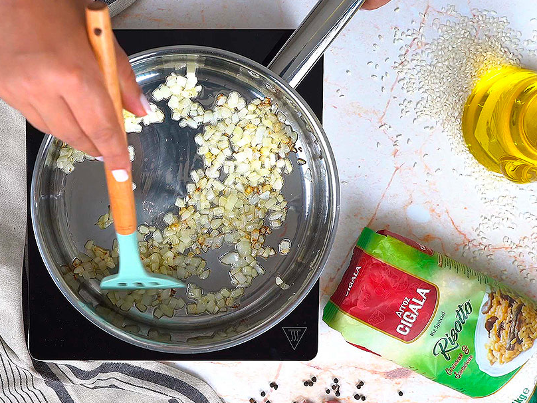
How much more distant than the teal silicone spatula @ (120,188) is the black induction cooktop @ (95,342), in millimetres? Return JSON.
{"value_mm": 158}
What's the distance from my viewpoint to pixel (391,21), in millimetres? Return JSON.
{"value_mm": 755}
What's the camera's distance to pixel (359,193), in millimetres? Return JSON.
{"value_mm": 763}
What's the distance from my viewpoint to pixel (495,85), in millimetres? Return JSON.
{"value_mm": 733}
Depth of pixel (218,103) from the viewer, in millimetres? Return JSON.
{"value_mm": 723}
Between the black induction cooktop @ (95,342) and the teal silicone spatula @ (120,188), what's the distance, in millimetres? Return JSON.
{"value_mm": 220}
